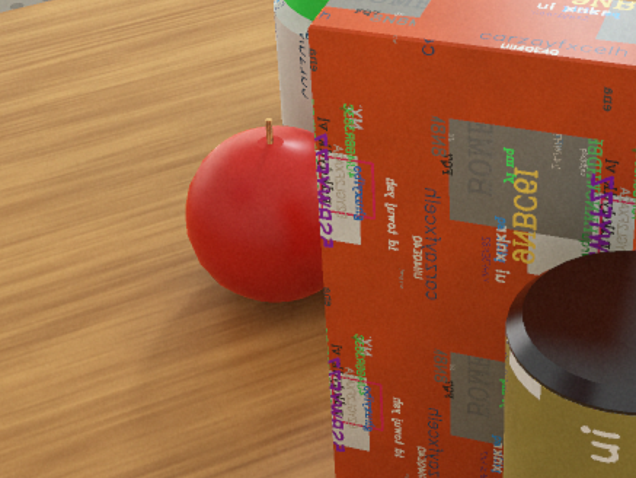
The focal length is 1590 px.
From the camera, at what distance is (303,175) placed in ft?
1.928

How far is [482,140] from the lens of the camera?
1.452 ft

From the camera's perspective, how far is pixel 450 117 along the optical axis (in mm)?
442

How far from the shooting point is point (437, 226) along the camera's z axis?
1.526 ft

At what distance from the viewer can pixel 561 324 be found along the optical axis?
0.409 meters

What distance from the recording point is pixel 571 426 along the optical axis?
39.6cm

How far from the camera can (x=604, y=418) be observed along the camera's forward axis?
389 millimetres

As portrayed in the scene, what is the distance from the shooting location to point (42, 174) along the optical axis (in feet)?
2.328

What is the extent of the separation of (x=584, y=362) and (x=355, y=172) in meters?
0.101

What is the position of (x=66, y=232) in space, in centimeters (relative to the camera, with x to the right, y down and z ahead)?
(-10.6, -0.3, 67.1)

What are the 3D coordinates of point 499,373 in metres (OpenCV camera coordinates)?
(0.056, 0.041, 0.488)

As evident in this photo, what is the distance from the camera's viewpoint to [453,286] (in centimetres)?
47.5

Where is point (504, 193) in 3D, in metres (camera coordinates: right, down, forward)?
(0.053, -0.013, 0.450)
